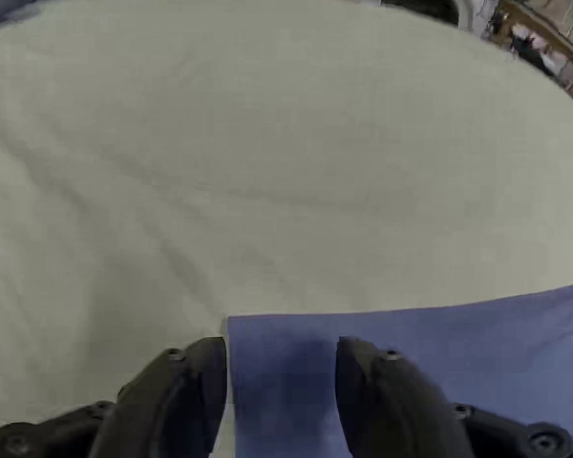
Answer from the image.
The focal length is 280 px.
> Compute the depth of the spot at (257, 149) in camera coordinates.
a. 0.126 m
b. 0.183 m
b.
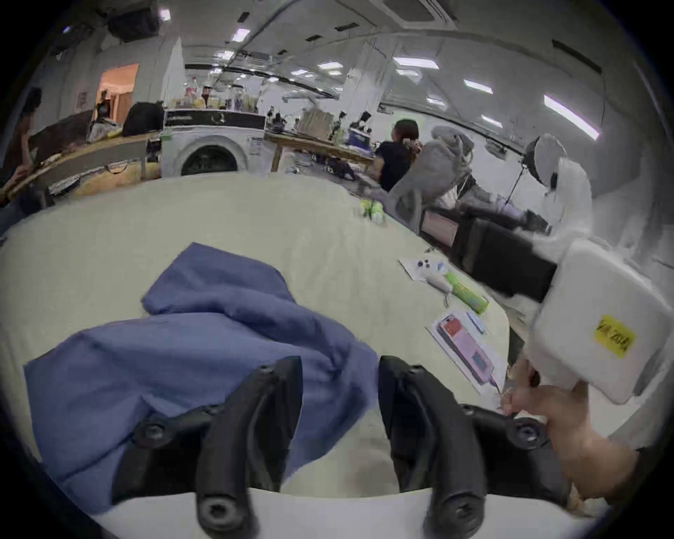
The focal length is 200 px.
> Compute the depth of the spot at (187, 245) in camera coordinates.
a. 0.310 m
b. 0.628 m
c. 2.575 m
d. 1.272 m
a.
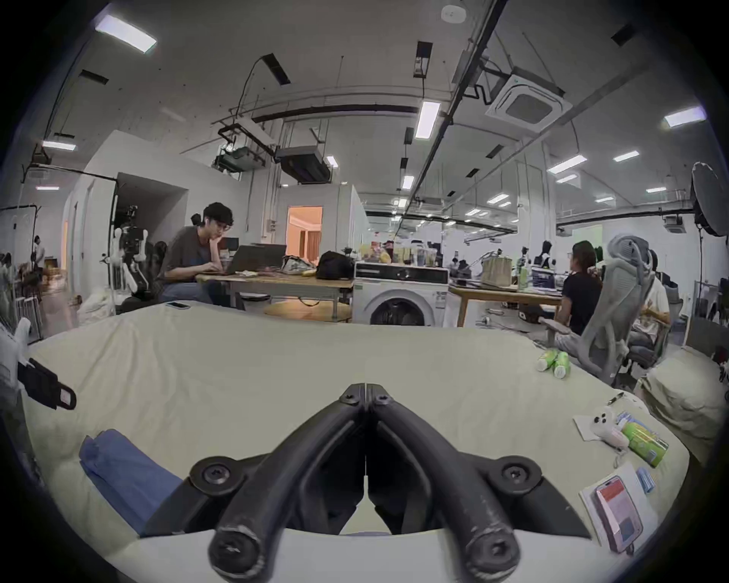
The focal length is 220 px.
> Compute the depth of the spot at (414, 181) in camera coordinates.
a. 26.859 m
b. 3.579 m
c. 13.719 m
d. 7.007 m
d.
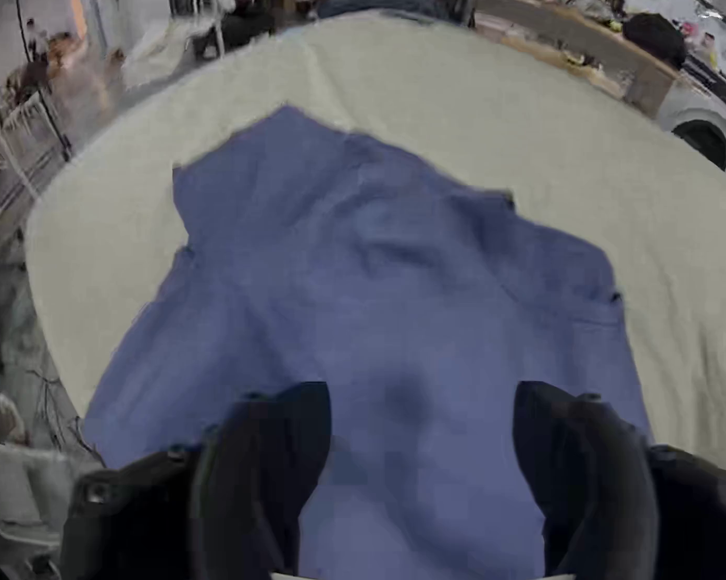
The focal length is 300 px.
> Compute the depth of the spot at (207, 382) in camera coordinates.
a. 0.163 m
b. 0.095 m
a.
